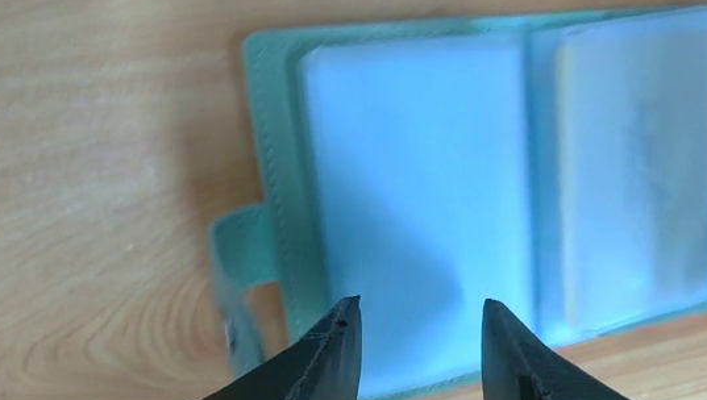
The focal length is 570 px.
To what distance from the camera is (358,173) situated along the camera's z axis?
0.153 meters

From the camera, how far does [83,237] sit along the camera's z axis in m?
0.145

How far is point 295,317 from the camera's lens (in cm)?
15.9

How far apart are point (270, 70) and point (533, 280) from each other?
0.317ft

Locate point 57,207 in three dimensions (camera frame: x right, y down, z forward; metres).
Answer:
(-0.069, 0.002, 0.142)

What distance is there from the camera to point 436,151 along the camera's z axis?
6.11 inches

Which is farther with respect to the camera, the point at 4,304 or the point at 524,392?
the point at 4,304

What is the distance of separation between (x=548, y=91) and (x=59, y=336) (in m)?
0.143

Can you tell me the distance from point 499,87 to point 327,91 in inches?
1.87

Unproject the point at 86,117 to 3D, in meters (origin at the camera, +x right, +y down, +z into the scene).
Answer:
(-0.061, -0.018, 0.140)

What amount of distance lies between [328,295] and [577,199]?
0.078 meters

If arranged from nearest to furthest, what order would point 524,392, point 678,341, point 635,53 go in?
point 524,392 → point 635,53 → point 678,341

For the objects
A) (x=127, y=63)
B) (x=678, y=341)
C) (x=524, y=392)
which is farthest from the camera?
(x=678, y=341)

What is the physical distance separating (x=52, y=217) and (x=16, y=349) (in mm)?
34

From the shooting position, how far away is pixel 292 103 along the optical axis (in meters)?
0.148

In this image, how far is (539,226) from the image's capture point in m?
0.165

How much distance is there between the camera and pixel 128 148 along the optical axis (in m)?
0.143

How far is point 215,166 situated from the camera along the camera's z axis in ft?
0.486

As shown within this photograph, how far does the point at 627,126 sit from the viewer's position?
0.535 feet

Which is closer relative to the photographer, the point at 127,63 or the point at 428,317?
the point at 127,63

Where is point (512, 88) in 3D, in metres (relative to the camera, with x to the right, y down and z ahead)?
(0.044, -0.031, 0.156)

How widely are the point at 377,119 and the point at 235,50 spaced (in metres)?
0.038
